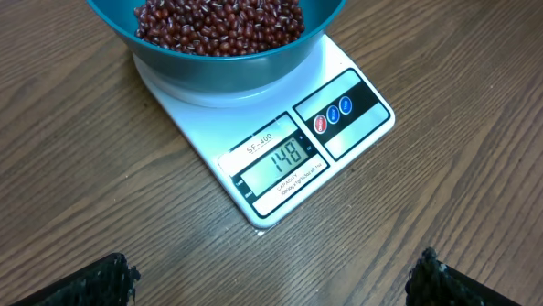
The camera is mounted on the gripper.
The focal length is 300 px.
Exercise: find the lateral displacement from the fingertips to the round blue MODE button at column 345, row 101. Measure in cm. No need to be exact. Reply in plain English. 6cm right to line up with the round blue MODE button at column 345, row 101.
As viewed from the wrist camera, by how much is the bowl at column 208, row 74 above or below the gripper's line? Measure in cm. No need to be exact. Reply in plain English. It's 4cm up.
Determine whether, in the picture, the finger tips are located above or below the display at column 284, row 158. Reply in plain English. The finger tips appear below the display at column 284, row 158 in the picture.
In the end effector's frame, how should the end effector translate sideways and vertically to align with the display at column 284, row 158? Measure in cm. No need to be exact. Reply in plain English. The sideways and vertical offset from the gripper's axis to the display at column 284, row 158 is 1cm right and 2cm down.
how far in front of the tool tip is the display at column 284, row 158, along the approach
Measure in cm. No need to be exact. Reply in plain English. That'd be 13cm.
